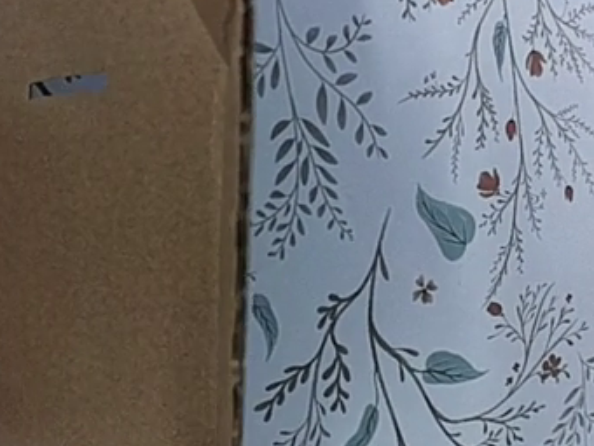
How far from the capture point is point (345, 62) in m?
0.20

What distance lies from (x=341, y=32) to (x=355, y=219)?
0.218ft

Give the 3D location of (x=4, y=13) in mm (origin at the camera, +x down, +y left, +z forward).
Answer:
(-59, 82, 147)

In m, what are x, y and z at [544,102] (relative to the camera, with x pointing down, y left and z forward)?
(-0.049, -0.107, 0.237)

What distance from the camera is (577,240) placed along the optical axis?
0.25 m

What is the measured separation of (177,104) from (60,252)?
52 mm

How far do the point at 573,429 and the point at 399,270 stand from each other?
145mm

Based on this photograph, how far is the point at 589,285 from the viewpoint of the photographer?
26.0cm

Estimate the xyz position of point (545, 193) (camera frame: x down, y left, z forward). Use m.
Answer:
(-0.011, -0.108, 0.243)

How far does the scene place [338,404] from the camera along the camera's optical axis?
0.22 meters

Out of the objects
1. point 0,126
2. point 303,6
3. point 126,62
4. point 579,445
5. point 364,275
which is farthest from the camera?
point 579,445

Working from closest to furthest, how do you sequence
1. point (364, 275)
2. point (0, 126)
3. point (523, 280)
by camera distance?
point (0, 126) → point (364, 275) → point (523, 280)

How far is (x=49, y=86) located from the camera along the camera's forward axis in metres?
0.14

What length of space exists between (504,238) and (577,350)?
0.258 ft

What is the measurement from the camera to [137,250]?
121mm

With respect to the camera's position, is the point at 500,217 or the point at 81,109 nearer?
the point at 81,109

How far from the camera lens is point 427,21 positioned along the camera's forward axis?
214 millimetres

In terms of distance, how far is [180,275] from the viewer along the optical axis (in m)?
0.11

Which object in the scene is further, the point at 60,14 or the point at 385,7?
the point at 385,7

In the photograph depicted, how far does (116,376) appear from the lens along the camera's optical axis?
0.419ft

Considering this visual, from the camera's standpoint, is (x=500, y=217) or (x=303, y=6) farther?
(x=500, y=217)

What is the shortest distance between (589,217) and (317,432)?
0.506 feet

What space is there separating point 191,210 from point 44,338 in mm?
65
